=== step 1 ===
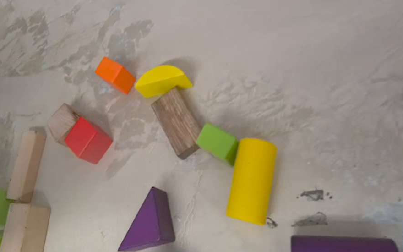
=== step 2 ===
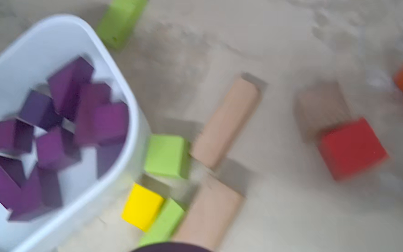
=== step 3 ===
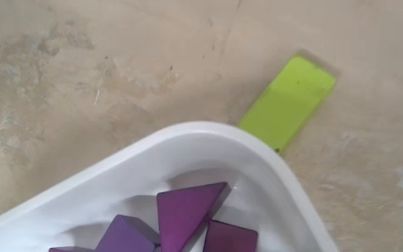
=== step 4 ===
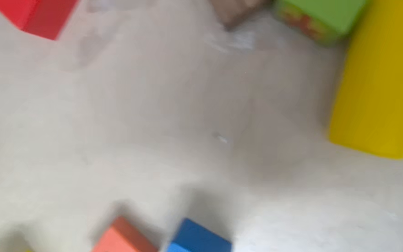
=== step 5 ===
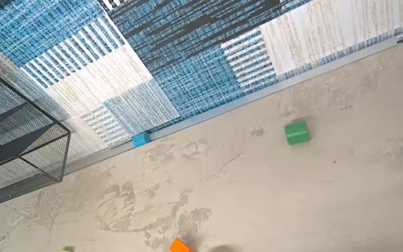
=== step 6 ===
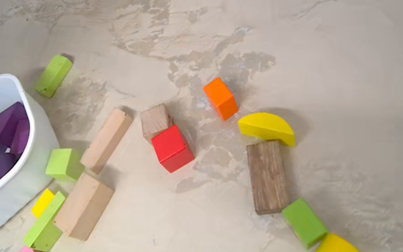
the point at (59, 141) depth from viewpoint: 40 cm
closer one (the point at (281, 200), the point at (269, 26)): the point at (281, 200)
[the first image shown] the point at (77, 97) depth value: 36 cm
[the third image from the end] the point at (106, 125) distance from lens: 17 cm
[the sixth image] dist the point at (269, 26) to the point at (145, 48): 16 cm
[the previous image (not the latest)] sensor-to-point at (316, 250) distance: 40 cm
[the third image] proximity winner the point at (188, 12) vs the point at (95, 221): the point at (95, 221)
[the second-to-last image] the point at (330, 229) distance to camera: 41 cm
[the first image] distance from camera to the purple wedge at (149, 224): 25 cm
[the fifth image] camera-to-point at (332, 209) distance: 42 cm
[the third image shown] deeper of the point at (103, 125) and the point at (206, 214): the point at (103, 125)
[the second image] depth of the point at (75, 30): 27 cm
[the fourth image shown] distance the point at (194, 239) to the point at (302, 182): 6 cm
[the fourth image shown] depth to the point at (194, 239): 15 cm
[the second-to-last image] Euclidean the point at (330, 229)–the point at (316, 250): 3 cm
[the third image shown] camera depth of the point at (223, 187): 18 cm
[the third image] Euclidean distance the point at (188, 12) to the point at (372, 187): 17 cm
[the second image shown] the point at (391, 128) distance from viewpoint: 25 cm
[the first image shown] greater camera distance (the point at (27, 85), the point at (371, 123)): the point at (27, 85)
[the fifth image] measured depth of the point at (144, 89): 61 cm
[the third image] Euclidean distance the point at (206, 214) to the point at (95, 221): 8 cm
